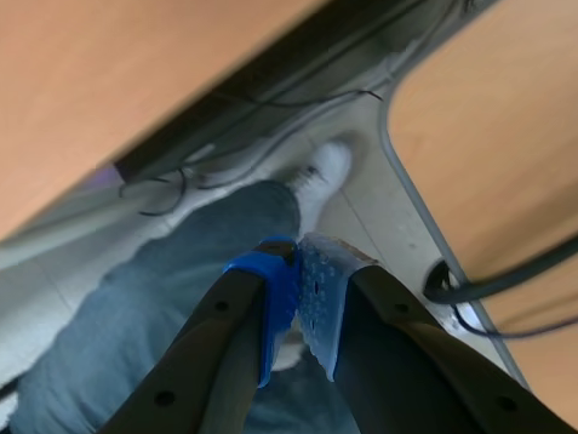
does the spot at pixel column 384, row 260 sit further than 150 cm away from the lens
Options: No | Yes
No

Could you estimate how much farther the spot at pixel column 371, row 135 is from the camera than the spot at pixel column 207, row 395?
Options: 198.5 cm | 106.2 cm
106.2 cm

Find the depth of the spot at pixel column 139, row 119.
Options: 21.7 cm | 45.4 cm | 5.0 cm | 10.4 cm
45.4 cm

What's the distance from my viewpoint to the spot at pixel column 91, row 97?
Options: 141.7 cm | 249.4 cm | 80.5 cm | 45.7 cm
45.7 cm

Taking depth into account, what's the distance between the spot at pixel column 91, row 97 and the spot at pixel column 207, row 395?
Options: 45.3 cm | 89.6 cm
45.3 cm

